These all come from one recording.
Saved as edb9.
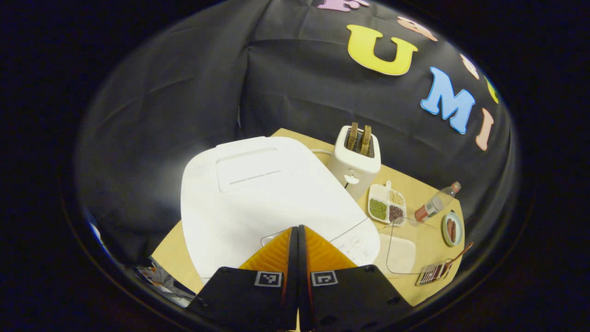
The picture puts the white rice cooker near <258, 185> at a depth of 21.3 centimetres.
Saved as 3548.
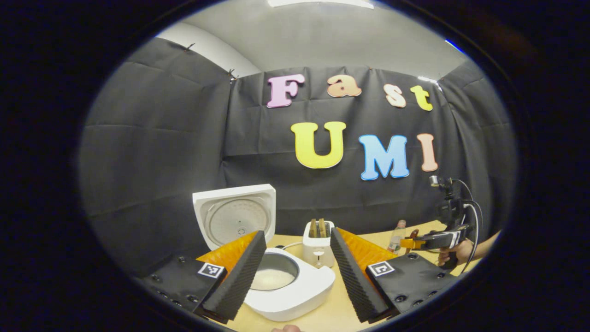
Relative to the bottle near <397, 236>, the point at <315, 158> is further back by 48.3 centimetres.
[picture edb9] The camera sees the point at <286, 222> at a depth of 17.3 centimetres.
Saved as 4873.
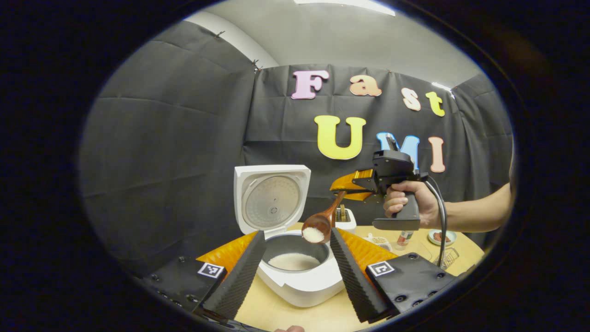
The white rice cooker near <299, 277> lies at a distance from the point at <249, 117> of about 116.4 centimetres.
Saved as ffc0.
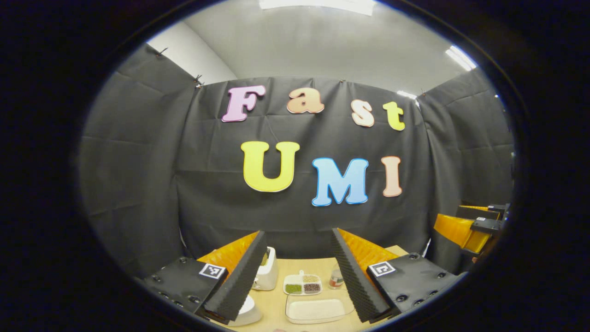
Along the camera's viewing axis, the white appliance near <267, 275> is 39.4 centimetres out.
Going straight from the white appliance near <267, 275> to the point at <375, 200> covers 68.4 centimetres.
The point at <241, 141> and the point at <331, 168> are 49.4 centimetres apart.
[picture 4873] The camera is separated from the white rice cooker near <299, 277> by 26.7 centimetres.
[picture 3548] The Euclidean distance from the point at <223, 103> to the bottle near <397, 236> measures 147.6 centimetres.
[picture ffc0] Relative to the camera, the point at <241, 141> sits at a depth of 72.3 centimetres.
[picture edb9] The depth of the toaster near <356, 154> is 39.1 centimetres.
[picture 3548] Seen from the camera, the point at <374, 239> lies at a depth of 68.9 centimetres.
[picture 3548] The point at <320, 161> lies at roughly 92.2 centimetres from the camera.
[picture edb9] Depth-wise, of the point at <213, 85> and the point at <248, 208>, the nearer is the point at <248, 208>.
